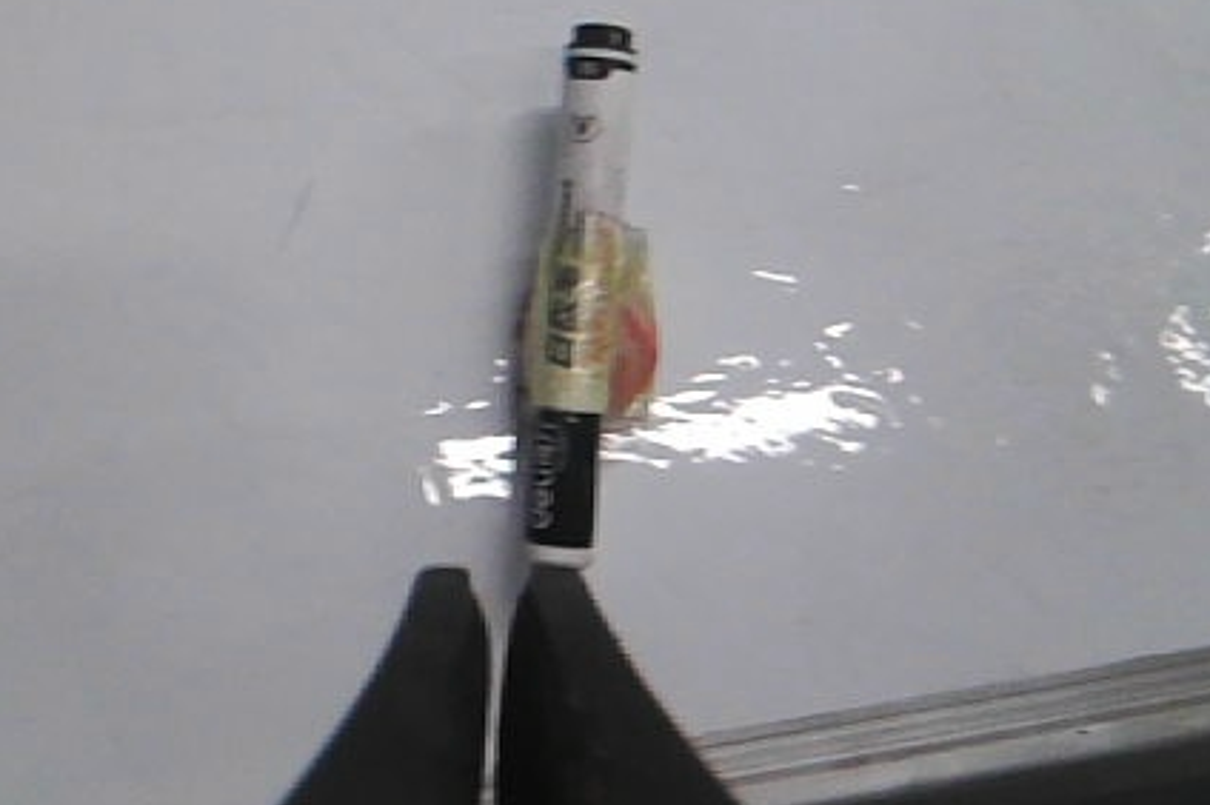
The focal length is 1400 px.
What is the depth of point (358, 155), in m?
0.31
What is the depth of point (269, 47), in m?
0.31
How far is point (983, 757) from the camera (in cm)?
30.7
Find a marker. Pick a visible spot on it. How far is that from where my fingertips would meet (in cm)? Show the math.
Where the fingertips would meet: at (490, 668), depth ≈ 11.6 cm
Marker: at (572, 332), depth ≈ 28.3 cm
Ahead = object depth - fingertip depth = 28.3 - 11.6 = 16.7 cm
Right of the fingertips ≈ 1.6 cm
Down from the fingertips ≈ -2.0 cm
Straight-line distance = √(ahead² + right² + down²) = √(16.7² + 1.6² + (-2.0)²) = 16.9 cm
